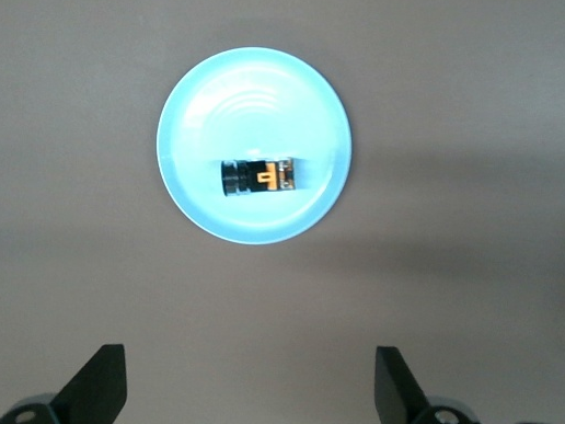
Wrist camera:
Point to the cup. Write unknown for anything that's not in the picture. unknown
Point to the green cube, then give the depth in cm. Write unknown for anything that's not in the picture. unknown
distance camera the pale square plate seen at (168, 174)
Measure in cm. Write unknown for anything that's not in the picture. unknown
